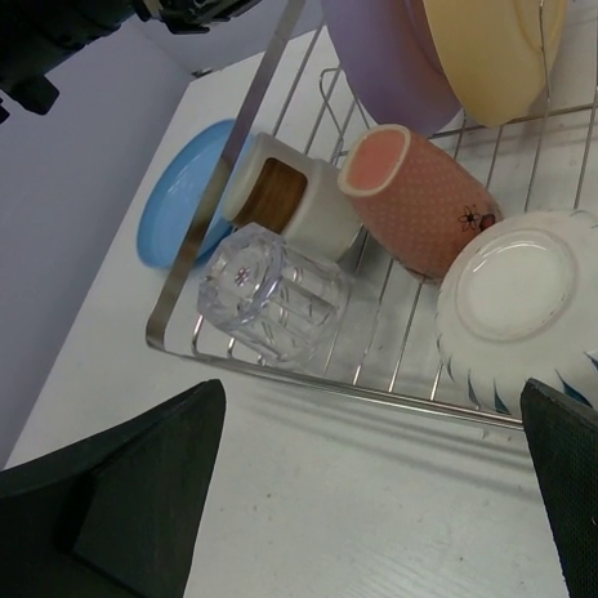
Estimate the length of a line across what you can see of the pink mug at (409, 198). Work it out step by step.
Actual span ≈ 5.6 cm
Edges: (374, 235), (451, 157)
Apparent span = √((451 − 374)² + (235 − 157)²) = 110 px
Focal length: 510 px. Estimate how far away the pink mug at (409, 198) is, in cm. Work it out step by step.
Depth = focal length × actual span ÷ apparent span = 510 × 5.6 ÷ 110 = 26.0 cm
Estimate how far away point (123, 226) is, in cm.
74.8
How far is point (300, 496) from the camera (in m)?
0.348
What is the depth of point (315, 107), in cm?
54.6
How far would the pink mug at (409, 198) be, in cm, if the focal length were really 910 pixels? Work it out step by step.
Depth = focal length × actual span ÷ apparent span = 910 × 5.6 ÷ 110 = 46.3 cm
